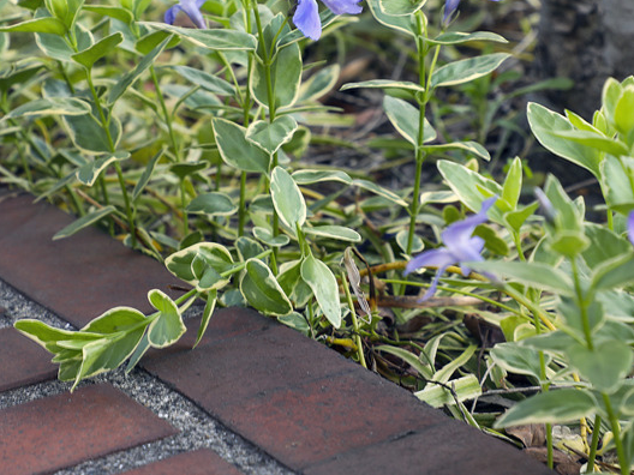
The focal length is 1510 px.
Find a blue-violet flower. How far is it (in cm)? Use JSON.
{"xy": [454, 248], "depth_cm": 60.0}
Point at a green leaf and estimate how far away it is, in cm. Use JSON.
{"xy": [209, 37], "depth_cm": 75.5}
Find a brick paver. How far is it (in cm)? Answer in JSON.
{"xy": [17, 439], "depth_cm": 68.0}
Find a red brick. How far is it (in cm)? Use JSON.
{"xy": [48, 260], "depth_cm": 85.2}
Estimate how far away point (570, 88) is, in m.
1.00
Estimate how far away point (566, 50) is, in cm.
100.1
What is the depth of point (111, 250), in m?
0.86
